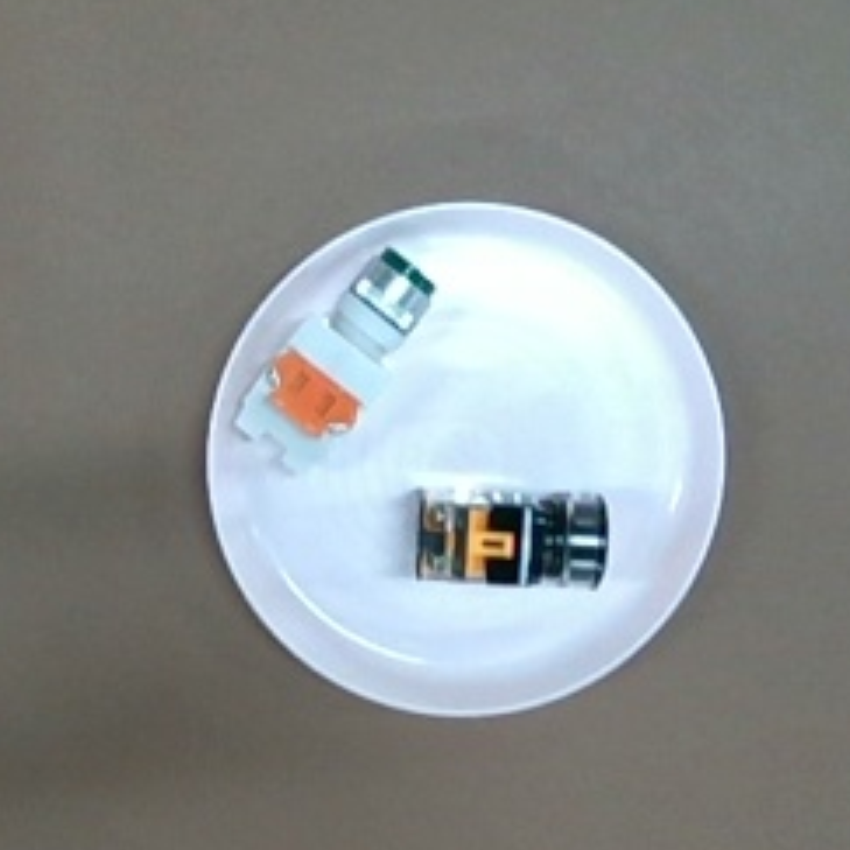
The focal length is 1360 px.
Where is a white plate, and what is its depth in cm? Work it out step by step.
Pixel: (554, 372)
Endpoints: (208, 459), (722, 459)
Apparent span = 722 - 208 = 514 px
Real span ~ 18.5 cm
Depth = focal length * real span / apparent span = 1360 * 18.5 / 514 = 48.9 cm
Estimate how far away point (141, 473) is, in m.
0.510
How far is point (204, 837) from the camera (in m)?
0.532
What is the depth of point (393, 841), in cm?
52.7
